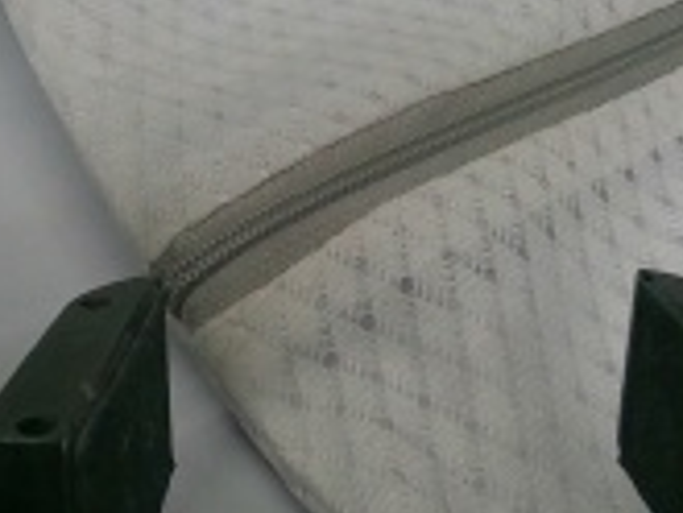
How far is the surface at [527, 370] from where the picture was taken (cm)?
10.7
Which object has the greater depth, the surface at [614, 490] or the surface at [312, 80]?
surface at [312, 80]
What distance is the surface at [250, 155] from the camera at (cm)?
12.5
The surface at [374, 481] or the surface at [461, 10]: which one is farther away from the camera?
surface at [461, 10]
What is the distance between the camera and the surface at [287, 411] (cm)?
11.3
